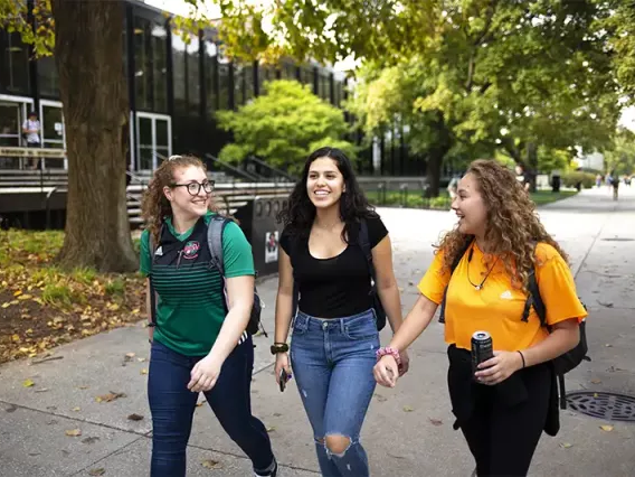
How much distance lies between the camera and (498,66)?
23.9 m

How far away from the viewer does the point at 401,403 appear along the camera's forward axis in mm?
5137

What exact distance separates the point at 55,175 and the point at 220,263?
1918 centimetres

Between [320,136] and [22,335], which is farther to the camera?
[320,136]

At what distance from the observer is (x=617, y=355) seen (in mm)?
6320

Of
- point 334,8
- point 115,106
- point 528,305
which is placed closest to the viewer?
point 528,305

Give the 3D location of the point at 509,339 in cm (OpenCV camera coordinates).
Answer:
(72, 38, 258)

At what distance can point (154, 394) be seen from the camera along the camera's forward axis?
307cm

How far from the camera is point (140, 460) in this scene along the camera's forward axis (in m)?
4.14

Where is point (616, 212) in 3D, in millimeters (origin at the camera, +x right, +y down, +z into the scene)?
(11643, -1023, 27010)

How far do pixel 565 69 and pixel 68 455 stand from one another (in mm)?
21059

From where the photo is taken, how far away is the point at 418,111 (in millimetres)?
31322

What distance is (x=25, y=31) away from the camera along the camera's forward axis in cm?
1299

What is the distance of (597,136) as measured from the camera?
3378 centimetres

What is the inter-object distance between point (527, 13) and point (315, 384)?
22429 millimetres

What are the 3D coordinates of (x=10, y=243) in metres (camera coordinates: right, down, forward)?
(-4.83, 0.08, 10.74)

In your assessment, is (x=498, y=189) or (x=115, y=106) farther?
(x=115, y=106)

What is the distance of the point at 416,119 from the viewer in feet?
104

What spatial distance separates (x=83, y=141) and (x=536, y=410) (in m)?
8.27

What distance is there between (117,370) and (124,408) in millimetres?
1026

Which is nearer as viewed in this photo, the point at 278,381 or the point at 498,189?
the point at 498,189

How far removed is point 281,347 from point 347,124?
98.5ft

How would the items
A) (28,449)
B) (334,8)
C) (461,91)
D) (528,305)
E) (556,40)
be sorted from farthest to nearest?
(461,91)
(556,40)
(334,8)
(28,449)
(528,305)
